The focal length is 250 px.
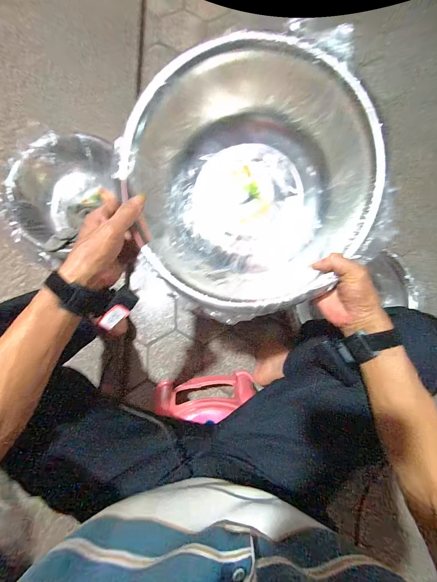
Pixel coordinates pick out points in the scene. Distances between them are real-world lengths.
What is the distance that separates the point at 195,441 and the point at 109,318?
260 mm

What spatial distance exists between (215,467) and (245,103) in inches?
22.20

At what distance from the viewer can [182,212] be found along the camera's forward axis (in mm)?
442

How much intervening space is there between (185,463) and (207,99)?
0.56 m

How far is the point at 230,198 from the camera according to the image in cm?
46.1

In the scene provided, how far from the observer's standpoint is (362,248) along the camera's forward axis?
0.33 m

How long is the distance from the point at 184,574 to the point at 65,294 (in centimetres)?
29.2

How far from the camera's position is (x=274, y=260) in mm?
433

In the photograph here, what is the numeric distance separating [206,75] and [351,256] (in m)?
0.31

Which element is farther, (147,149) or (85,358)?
(85,358)

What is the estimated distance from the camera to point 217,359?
0.81 meters

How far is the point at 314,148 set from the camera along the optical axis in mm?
397

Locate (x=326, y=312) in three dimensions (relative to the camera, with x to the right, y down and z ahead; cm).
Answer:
(14.9, 2.9, 34.9)

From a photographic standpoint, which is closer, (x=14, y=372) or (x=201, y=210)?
(x=14, y=372)

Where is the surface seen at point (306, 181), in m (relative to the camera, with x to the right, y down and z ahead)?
(0.150, -0.188, 0.433)

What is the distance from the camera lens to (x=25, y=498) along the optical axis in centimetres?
24.9

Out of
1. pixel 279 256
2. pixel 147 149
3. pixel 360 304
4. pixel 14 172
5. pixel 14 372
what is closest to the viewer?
pixel 14 372

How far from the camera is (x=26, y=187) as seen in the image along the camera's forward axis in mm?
681

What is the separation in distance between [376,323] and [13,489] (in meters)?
0.43

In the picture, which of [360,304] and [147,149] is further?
[147,149]

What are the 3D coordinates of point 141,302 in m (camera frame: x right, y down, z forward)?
(-0.248, 0.038, 0.819)

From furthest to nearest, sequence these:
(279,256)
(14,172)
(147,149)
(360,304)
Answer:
(14,172) → (279,256) → (147,149) → (360,304)

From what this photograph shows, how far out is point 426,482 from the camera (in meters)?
0.28
